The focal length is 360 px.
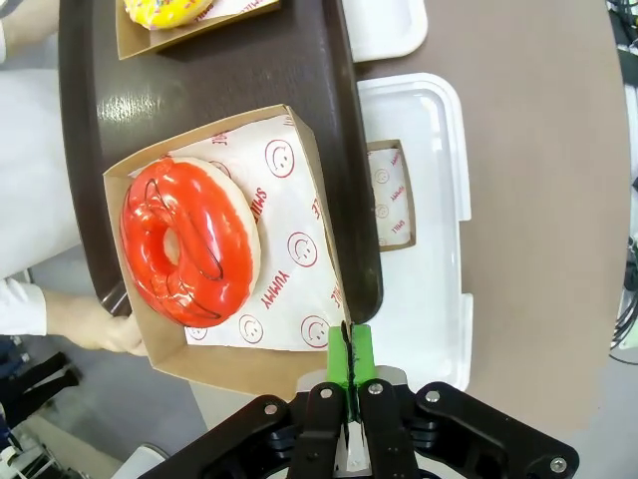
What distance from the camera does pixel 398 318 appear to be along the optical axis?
496mm

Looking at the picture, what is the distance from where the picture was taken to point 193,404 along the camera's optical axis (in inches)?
80.12

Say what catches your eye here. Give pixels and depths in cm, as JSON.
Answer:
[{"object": "dark tray", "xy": [230, 70], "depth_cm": 28.0}]

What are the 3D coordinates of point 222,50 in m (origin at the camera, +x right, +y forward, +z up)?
(-0.083, 0.278, 0.170)

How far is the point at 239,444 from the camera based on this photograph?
8.6 cm

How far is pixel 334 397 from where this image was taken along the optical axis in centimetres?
10.2

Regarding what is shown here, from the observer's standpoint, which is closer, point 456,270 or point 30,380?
point 456,270

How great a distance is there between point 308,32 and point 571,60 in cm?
34.4

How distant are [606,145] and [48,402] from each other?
15.039ft

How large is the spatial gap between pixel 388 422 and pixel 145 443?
3151 millimetres

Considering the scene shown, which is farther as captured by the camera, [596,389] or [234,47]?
[596,389]

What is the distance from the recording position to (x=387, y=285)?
19.02 inches

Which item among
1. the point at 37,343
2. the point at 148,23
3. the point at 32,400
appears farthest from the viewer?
the point at 37,343

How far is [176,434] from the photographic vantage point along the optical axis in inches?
87.19

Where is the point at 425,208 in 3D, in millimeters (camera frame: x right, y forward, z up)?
(134, 441, 46)

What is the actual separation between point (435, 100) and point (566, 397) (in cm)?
50.9

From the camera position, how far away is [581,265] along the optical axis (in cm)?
40.5

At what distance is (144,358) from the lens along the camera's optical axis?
203.3cm
